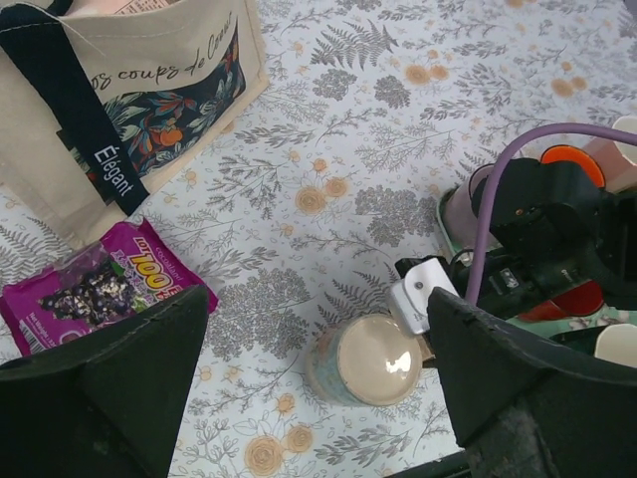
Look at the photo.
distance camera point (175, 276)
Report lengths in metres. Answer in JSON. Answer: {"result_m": 0.405}
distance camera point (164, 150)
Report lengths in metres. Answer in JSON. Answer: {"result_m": 0.453}
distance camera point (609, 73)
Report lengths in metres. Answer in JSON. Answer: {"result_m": 0.690}
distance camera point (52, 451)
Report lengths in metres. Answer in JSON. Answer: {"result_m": 0.065}
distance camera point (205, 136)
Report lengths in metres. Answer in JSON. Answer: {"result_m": 0.506}
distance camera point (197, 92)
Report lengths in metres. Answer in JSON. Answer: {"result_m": 0.383}
